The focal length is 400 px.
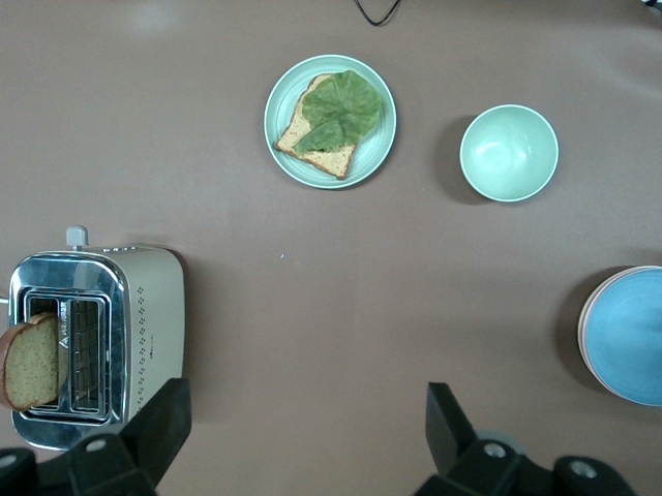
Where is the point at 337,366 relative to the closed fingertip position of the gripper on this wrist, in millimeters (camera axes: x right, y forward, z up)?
(16, 475, -120)

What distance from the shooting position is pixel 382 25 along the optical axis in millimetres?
612

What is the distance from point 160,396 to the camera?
0.133 meters

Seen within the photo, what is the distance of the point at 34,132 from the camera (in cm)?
65.3

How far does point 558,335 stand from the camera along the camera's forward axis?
0.614 metres

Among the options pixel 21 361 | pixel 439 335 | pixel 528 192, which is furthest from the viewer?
pixel 439 335

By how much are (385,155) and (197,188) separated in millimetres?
303

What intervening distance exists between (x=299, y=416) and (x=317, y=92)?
0.510 metres

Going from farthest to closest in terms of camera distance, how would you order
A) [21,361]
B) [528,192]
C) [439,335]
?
1. [439,335]
2. [528,192]
3. [21,361]

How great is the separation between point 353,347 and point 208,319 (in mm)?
239

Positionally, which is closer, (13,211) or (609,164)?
(609,164)

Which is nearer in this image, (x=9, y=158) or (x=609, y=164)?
(x=609, y=164)

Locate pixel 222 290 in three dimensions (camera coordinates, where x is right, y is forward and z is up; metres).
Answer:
(-0.180, 0.647, -0.062)

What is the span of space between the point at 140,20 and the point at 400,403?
2.428ft

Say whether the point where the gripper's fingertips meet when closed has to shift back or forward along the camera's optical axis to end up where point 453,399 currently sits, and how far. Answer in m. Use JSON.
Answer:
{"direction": "back", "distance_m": 0.029}

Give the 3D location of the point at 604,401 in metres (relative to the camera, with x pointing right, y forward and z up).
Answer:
(0.417, 0.613, -0.230)

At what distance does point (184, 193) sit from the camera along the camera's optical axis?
0.643 metres

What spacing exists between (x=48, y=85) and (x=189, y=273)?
0.385m

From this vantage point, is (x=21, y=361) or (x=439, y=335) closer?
(x=21, y=361)

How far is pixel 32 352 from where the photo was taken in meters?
0.468

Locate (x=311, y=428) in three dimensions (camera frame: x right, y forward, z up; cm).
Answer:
(-3.6, 64.7, -28.5)

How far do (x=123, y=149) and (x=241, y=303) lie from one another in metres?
0.315

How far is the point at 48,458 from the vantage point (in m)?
0.665

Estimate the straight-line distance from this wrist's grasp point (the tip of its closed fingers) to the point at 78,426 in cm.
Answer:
47.2

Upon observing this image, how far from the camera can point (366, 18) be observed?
0.613 m

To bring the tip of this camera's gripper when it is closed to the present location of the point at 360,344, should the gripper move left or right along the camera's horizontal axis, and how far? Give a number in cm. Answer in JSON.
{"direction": "right", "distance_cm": 5.2}

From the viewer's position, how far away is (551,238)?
1.998 feet
